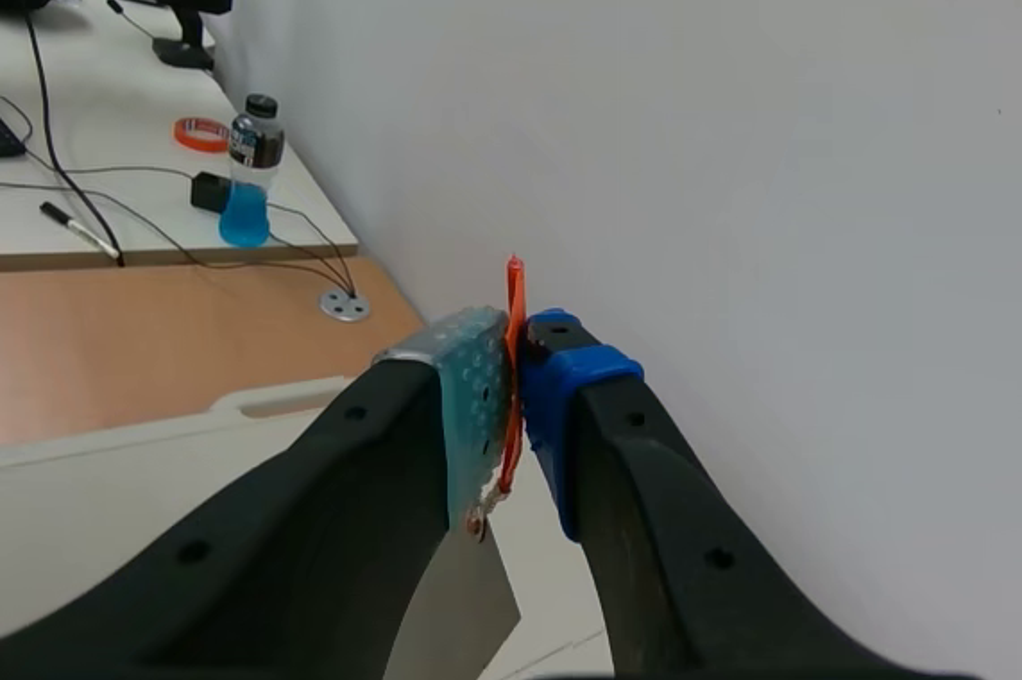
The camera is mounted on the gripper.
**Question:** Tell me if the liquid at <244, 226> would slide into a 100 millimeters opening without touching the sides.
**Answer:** yes

